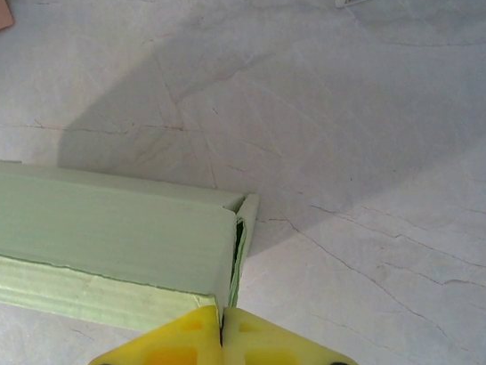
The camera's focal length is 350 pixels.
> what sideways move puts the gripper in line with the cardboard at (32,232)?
58mm to the left
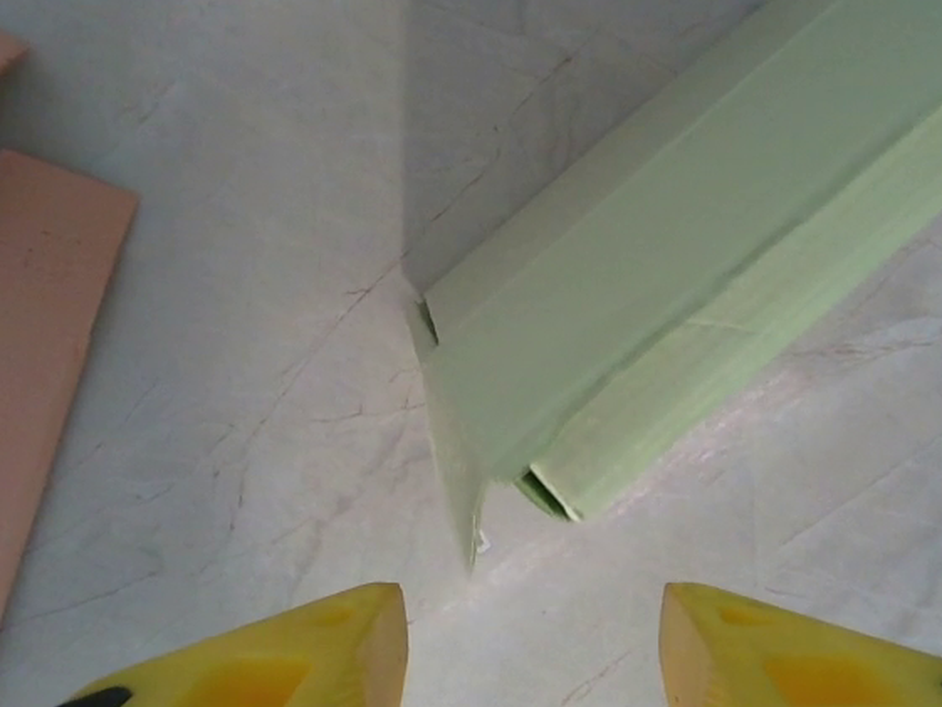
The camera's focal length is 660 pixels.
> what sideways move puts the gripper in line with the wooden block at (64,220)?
134mm to the left
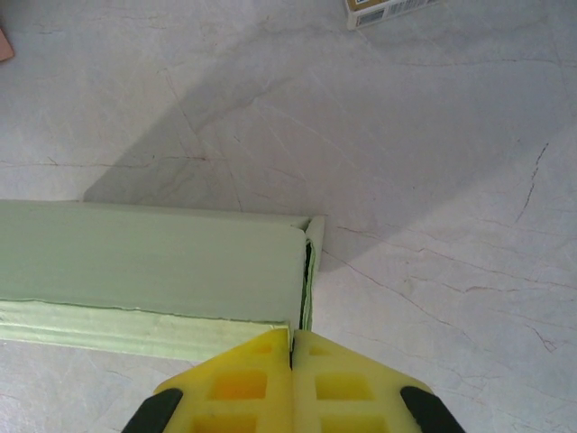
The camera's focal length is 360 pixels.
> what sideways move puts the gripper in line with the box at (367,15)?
41mm to the right
